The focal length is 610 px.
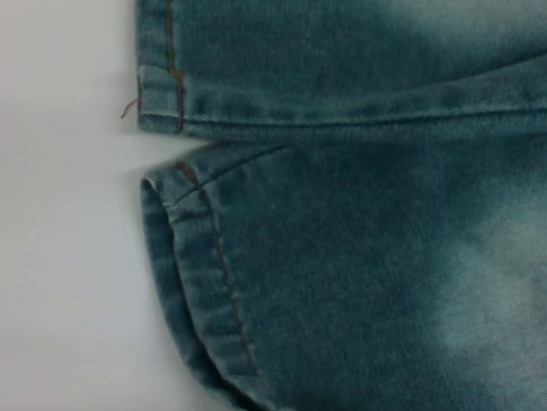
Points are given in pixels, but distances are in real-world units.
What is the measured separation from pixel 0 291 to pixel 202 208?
81mm

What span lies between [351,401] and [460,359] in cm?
4.5

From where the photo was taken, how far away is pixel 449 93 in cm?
22.8

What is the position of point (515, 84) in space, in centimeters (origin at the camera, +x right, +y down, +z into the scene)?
(8.9, -4.4, 22.6)

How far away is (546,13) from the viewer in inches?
10.20

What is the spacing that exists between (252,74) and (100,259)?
0.10 m

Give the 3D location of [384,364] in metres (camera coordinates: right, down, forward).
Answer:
(0.042, 0.060, 0.231)

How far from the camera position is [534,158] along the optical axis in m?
0.25

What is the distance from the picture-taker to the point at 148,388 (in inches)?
8.86

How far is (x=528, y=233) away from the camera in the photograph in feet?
0.80

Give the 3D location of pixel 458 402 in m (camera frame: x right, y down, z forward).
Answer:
(0.070, 0.074, 0.231)

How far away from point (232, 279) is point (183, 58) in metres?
0.09

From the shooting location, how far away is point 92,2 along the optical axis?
24.9cm

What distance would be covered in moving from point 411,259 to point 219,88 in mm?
101

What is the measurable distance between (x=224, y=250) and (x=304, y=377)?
0.06 metres

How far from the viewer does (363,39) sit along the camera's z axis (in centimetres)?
25.3

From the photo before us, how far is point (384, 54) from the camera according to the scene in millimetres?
252

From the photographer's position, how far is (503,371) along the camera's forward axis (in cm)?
23.4
